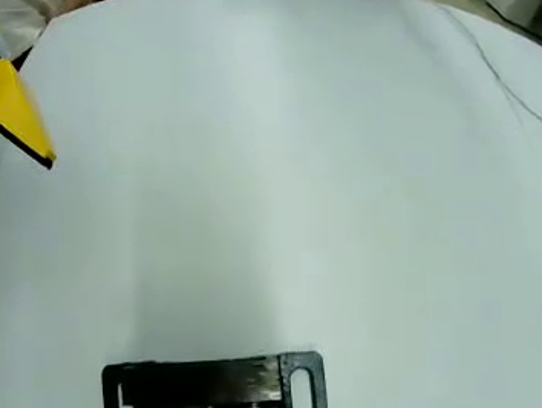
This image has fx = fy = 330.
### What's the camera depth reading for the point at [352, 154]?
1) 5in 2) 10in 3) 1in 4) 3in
2

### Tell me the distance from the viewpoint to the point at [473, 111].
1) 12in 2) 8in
1

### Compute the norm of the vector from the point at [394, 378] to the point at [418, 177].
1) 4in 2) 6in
2

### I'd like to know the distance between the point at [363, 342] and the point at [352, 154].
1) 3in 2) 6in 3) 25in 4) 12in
2

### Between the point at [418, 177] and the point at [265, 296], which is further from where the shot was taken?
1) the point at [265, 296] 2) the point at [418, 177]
2

